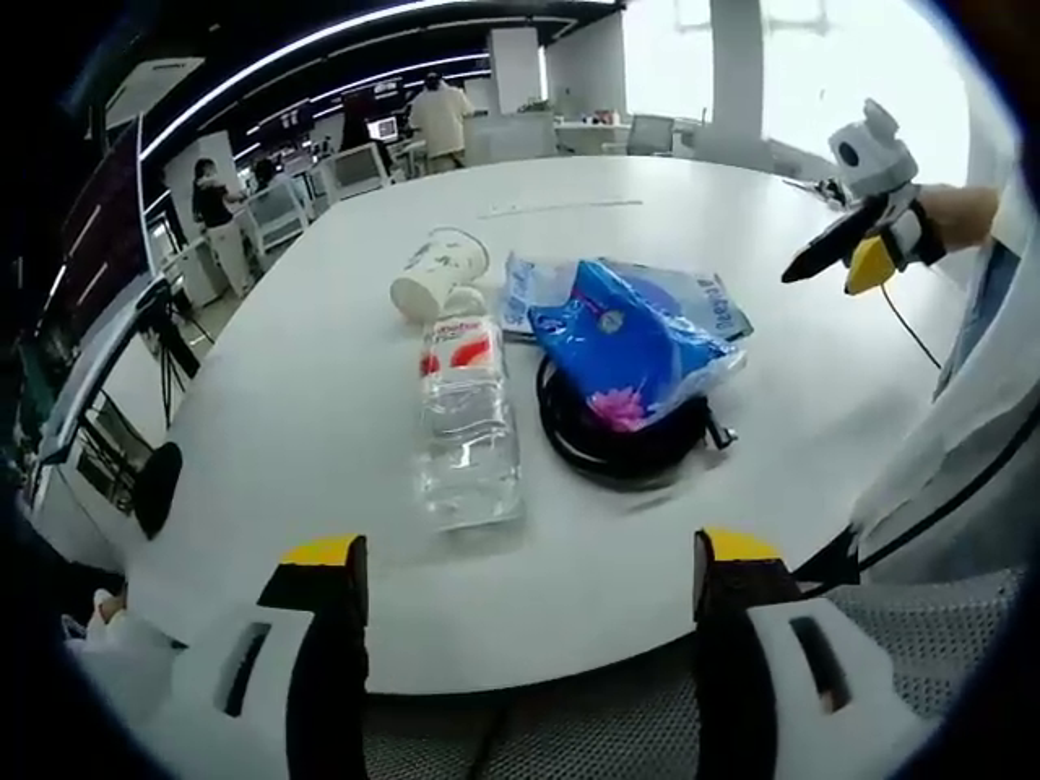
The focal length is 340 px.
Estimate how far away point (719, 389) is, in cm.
22.4
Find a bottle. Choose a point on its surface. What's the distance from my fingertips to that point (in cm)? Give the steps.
Where the fingertips would meet: at (523, 518), depth: about 12.4 cm
Bottle: at (472, 455), depth: about 17.3 cm
Forward = object depth - fingertip depth = 17.3 - 12.4 = 4.9 cm
Right of the fingertips: about -2.8 cm
Down from the fingertips: about -1.4 cm
Distance = sqrt(forward^2 + right^2 + down^2) = sqrt(4.9^2 + (-2.8)^2 + (-1.4)^2) = 5.8 cm
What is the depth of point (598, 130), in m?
2.819
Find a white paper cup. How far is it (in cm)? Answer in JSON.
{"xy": [452, 259], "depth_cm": 28.5}
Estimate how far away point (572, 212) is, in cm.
50.2
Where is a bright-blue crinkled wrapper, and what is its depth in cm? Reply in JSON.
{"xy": [637, 358], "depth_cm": 19.8}
